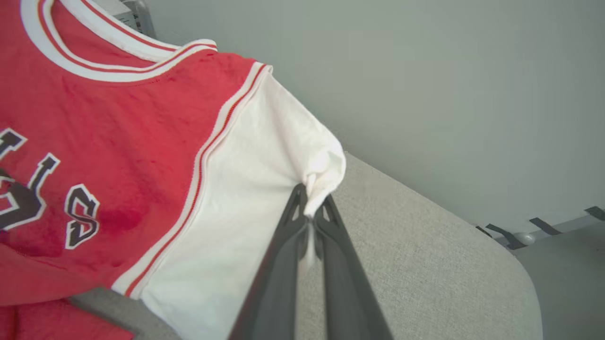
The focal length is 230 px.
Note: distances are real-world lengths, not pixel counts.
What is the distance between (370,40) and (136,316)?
19.45 inches

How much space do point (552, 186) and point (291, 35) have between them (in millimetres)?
585

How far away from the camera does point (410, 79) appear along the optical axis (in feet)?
1.37

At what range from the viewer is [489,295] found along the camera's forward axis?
286mm

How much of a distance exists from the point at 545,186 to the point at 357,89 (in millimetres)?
406

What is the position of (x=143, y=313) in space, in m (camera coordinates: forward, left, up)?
(0.195, 0.136, -0.125)

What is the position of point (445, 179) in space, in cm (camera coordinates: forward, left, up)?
(52.9, -33.4, -2.2)

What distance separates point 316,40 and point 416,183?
0.41m

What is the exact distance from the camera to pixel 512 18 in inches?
11.44

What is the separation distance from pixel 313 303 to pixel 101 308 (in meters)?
0.19

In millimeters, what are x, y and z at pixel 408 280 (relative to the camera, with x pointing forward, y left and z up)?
(266, -125, -128)

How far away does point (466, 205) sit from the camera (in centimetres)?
55.0

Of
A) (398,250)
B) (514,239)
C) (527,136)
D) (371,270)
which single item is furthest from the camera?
(514,239)

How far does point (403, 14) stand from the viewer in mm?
355

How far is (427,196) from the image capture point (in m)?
0.59

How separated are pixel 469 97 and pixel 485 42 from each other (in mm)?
90

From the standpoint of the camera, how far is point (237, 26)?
0.54 metres

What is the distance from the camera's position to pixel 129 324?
7.41 inches

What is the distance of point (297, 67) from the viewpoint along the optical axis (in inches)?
20.89

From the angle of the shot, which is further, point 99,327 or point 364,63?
point 364,63

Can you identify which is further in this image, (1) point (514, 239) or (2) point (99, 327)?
(1) point (514, 239)

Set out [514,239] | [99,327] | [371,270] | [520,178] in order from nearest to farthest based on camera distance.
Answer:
[99,327] → [371,270] → [520,178] → [514,239]

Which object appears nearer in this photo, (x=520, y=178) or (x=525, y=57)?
(x=525, y=57)
